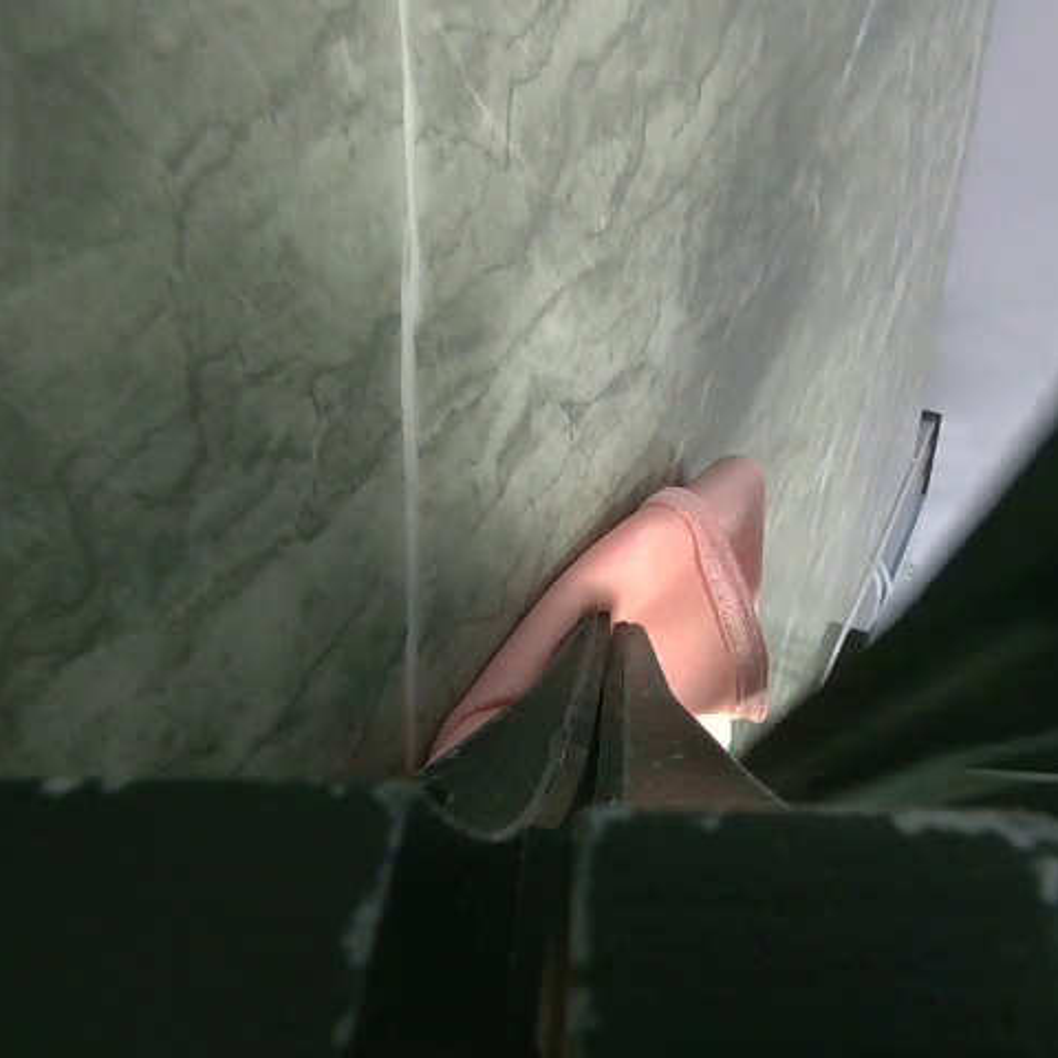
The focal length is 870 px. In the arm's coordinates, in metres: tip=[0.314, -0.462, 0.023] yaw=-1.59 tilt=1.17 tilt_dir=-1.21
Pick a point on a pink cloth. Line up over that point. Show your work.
Pink cloth: pixel (675, 571)
Going straight down, the gripper lands at: (610, 637)
Error right in the image ≈ 0.014 m
Error up in the image ≈ 0.006 m
Image right, in the arm's axes = (cos(yaw), sin(yaw)) = (cos(-1.59), sin(-1.59)) = (-0.019, -1.000)
Image up, in the arm's axes = (-sin(yaw), cos(yaw)) = (1.000, -0.019)
Move = error right × image right + error up × image up = 0.014 × (-0.019, -1.000) + 0.006 × (1.000, -0.019) = (0.006, -0.014) m
New position = tip + move = (0.314, -0.462) + (0.006, -0.014) = (0.320, -0.476) m
Length of the move = √(0.006² + (-0.014)²) = 0.015 m
Lined up to begin with (within 0.02 m)? 0.015 < 0.02, so yes
